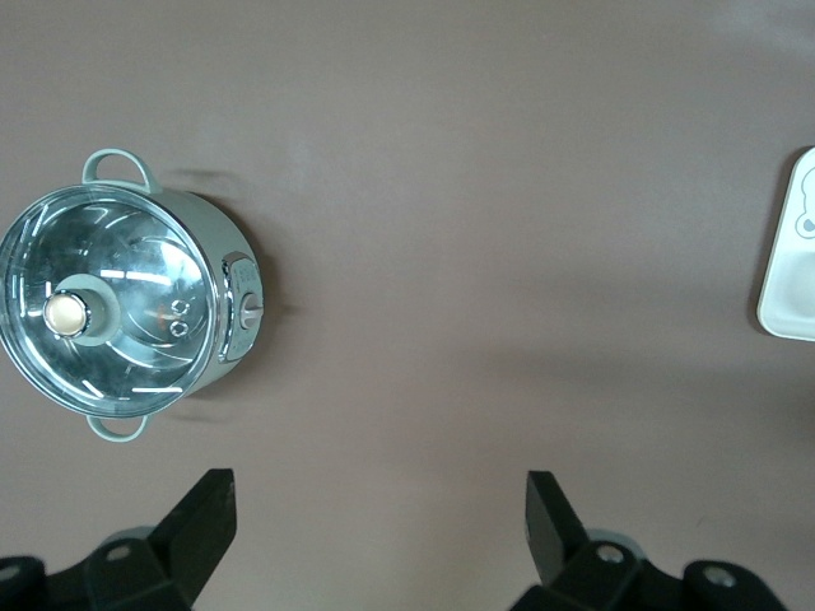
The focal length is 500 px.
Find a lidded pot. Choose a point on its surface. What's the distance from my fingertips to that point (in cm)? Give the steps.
Where the fingertips would meet: at (380, 497), depth ≈ 16.4 cm
Lidded pot: at (120, 315), depth ≈ 47.7 cm
Ahead = object depth - fingertip depth = 47.7 - 16.4 = 31.3 cm
Right of the fingertips ≈ -27.3 cm
Down from the fingertips ≈ -5.8 cm
Total distance = √(ahead² + right² + down²) = √(31.3² + (-27.3)² + (-5.8)²) = 41.9 cm
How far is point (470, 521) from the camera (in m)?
0.653
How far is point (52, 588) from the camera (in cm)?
10.3
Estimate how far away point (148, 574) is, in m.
0.103
